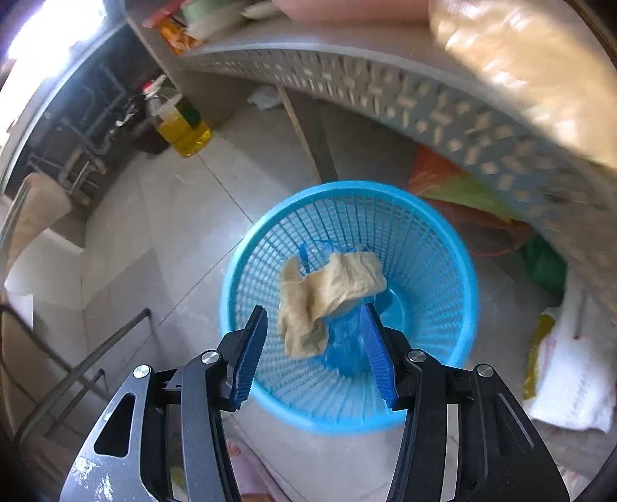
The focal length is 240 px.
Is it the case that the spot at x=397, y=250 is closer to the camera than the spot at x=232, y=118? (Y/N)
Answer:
Y
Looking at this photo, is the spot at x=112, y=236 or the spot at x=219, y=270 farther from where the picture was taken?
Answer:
the spot at x=112, y=236
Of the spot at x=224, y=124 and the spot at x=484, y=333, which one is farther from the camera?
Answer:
the spot at x=224, y=124
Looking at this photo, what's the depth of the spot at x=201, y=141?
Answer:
75.8cm
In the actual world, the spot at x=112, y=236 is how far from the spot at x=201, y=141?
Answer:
57.5cm
